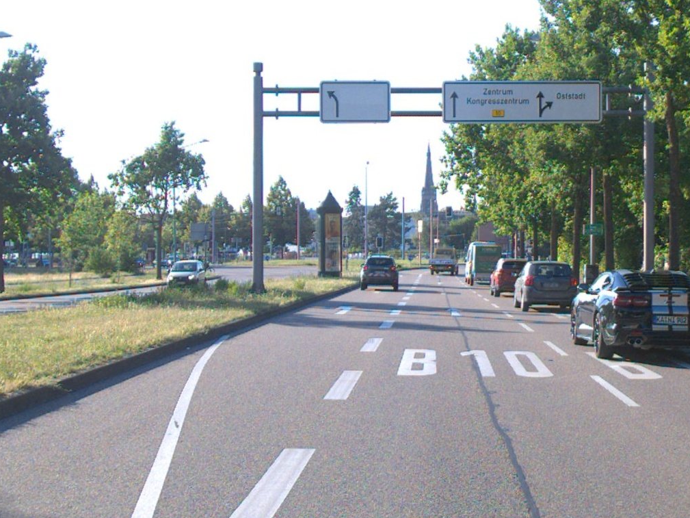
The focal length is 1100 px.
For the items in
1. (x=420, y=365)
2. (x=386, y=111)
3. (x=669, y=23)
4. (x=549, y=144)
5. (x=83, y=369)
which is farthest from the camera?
(x=549, y=144)

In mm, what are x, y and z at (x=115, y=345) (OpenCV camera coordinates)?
(-3113, 1120, 15474)

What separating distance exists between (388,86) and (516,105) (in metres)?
4.08

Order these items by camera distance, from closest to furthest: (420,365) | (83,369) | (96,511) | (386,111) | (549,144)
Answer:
1. (96,511)
2. (83,369)
3. (420,365)
4. (386,111)
5. (549,144)

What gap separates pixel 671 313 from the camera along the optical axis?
15.4m

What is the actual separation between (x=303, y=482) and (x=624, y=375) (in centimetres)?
762

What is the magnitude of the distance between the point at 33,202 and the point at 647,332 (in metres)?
42.1

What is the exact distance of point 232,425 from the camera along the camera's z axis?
9.96 meters

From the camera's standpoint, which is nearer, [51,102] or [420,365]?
[420,365]

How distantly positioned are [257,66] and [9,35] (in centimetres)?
1572

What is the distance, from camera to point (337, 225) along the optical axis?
228 ft

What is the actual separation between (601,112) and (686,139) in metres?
4.07

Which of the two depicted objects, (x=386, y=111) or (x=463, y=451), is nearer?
(x=463, y=451)

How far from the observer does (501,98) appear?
113ft

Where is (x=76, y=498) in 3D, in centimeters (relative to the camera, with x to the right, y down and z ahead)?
(-166, 142, 708)

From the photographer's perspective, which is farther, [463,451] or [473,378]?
[473,378]

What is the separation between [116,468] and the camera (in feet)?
26.3

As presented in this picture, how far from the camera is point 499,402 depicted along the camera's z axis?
1138 centimetres

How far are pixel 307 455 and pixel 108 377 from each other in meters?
5.60

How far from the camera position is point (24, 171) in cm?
5080

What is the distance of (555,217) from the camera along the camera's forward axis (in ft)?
194

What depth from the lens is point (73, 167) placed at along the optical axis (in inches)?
2078

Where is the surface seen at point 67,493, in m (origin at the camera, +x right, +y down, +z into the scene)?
(-1.73, 1.40, 7.17)
